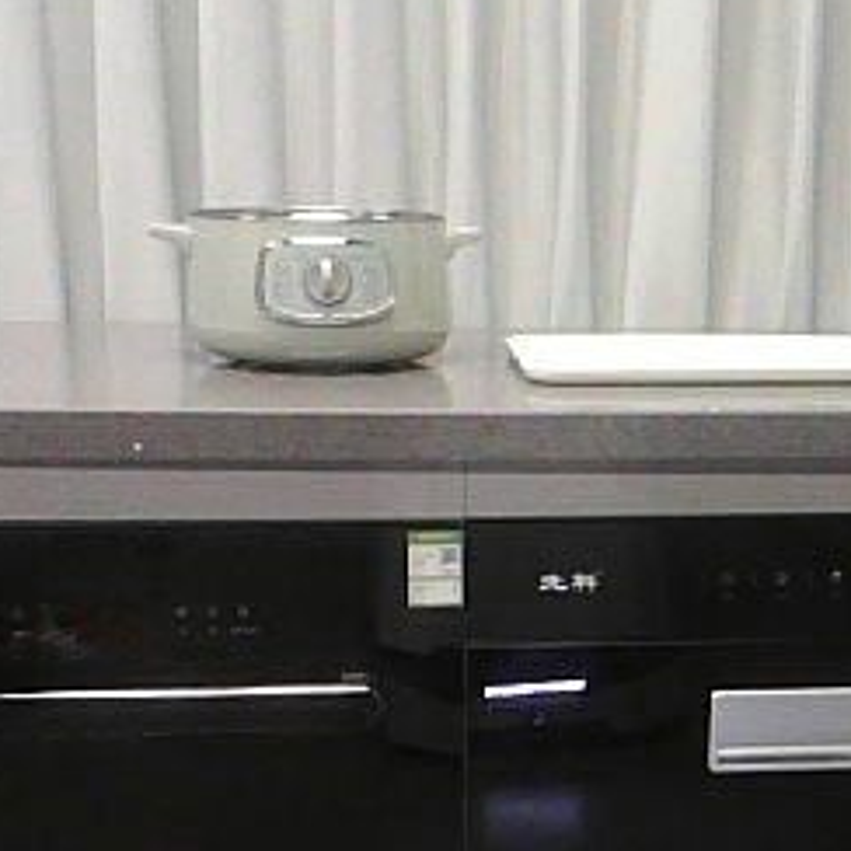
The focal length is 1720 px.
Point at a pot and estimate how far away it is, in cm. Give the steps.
Position in the image: (291, 287)
Edge pixels: (186, 287), (448, 287)
Span in the image = 448 - 186 = 262 px
Actual span ≈ 23.6 cm
Distance = focal length × actual span / span in the image = 1720 × 23.6 / 262 = 154.9 cm
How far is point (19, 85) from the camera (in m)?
1.863
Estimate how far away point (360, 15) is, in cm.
186.7
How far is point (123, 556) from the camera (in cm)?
138.2
